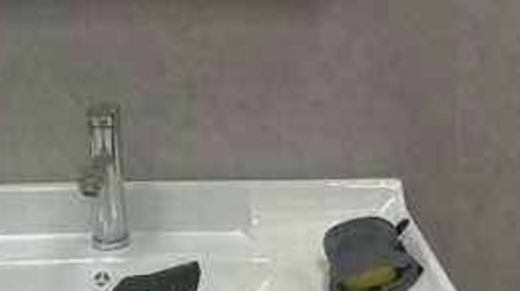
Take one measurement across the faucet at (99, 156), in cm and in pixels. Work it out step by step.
Real size ≈ 19.8 cm
Endpoints: (96, 104), (106, 249)
Apparent size = sqrt((106 - 96)^2 + (249 - 104)^2) = 145 px
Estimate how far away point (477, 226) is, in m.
1.189
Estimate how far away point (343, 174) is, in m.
1.151
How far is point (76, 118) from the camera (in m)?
1.094
